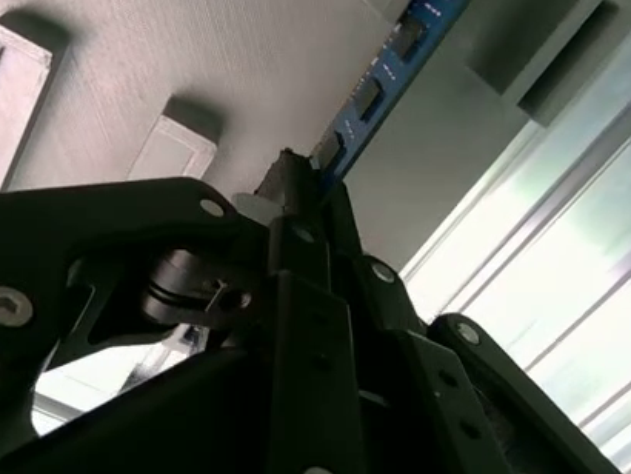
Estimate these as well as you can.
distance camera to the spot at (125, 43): 6.2 in.
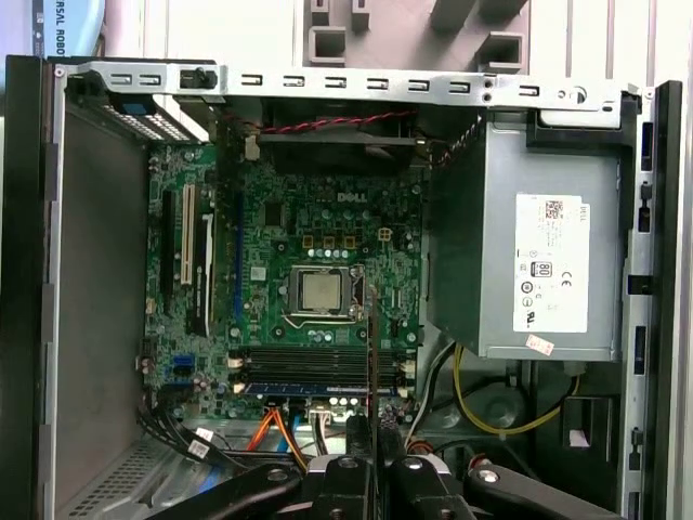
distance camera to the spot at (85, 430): 11.7 in.
